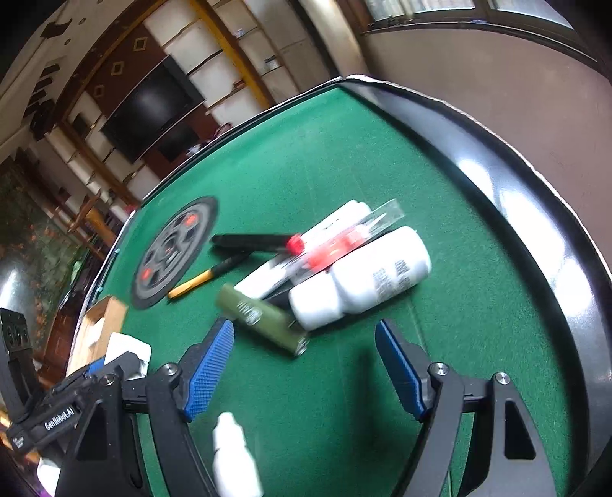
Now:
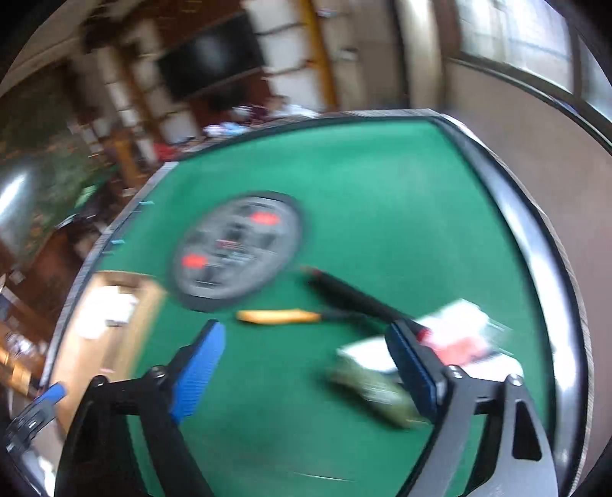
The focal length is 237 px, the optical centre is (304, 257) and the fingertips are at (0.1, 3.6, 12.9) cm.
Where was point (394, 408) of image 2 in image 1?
[267, 324]
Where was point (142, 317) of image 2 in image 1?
[113, 330]
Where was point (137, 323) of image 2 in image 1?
[107, 335]
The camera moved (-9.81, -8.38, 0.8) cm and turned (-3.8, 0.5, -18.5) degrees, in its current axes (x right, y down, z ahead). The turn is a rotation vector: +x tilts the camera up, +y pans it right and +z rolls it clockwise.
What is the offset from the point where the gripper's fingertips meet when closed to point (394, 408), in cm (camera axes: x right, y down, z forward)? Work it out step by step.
Same point in image 1: (267, 324)
Lens distortion: too large to triangulate
Depth ≈ 13.7 cm
Right of the camera ≈ 6.6 cm
Down from the camera ≈ 11.0 cm
From the fingertips = (right, down, depth) - fingertips = (6.6, 11.0, 13.7) - (0.1, 3.6, 12.9) = (6.5, 7.4, 0.8) cm
Between the fingers? no
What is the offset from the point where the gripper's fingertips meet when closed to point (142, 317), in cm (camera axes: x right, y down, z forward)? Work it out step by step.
Same point in image 1: (113, 330)
Lens distortion: too large to triangulate
Depth ≈ 26.0 cm
Right of the camera ≈ -22.2 cm
Down from the camera ≈ 8.1 cm
From the fingertips = (right, down, depth) - fingertips = (-22.2, 8.1, 26.0) - (0.1, 3.6, 12.9) = (-22.3, 4.5, 13.1) cm
Between the fingers? no
